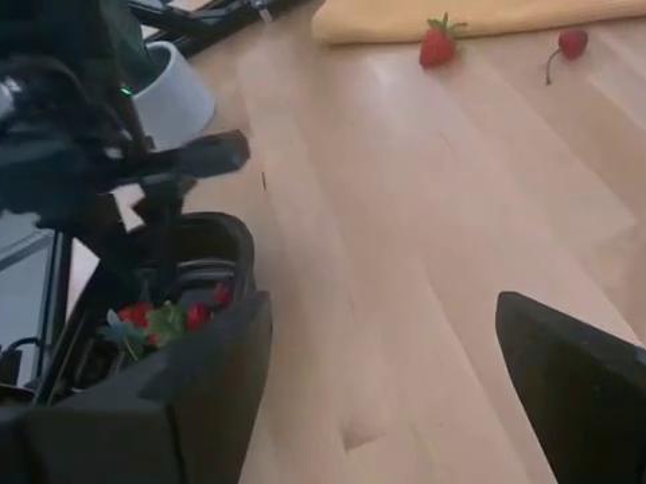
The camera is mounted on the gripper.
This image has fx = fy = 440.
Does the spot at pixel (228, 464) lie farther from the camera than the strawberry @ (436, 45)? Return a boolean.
false
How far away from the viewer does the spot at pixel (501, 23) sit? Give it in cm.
around 40.0 centimeters
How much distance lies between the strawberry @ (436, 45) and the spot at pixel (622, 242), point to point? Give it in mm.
around 248 millimeters
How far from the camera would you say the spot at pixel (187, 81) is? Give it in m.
around 0.482 meters
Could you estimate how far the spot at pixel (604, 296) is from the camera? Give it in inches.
around 10.1 inches
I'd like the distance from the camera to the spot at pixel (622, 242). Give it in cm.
around 27.0 centimeters
